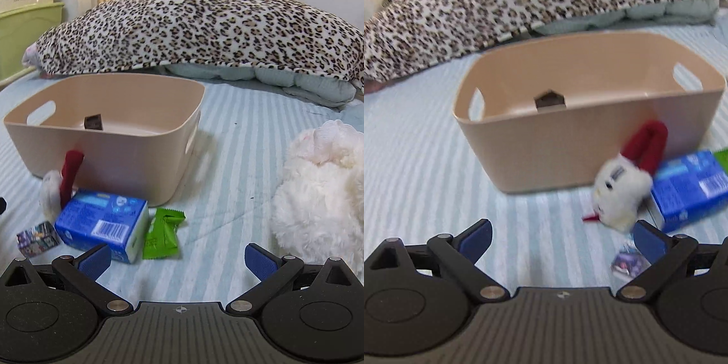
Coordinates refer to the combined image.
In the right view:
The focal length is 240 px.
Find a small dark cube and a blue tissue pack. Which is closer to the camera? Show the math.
Small dark cube: pixel (549, 100), depth ≈ 33.4 cm
Blue tissue pack: pixel (693, 189), depth ≈ 21.2 cm
Depths: 21.2 < 33.4
Closer to the camera: blue tissue pack
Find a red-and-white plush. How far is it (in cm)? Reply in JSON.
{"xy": [627, 181], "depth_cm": 20.4}
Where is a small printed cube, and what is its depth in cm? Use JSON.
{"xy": [627, 263], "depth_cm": 18.6}
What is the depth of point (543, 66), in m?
0.352
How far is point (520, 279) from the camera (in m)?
0.210
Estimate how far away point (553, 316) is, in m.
0.052
